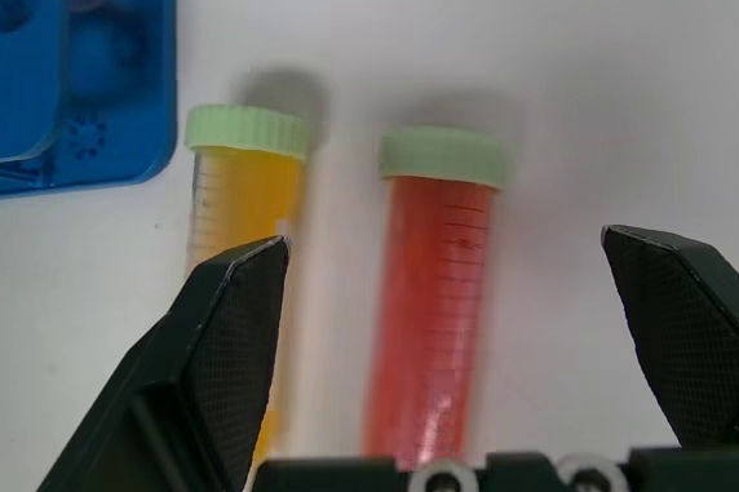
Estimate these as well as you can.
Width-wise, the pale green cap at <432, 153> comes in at 0.013 m.
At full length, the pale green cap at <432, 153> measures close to 0.032 m.
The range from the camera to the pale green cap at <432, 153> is 0.127 m.
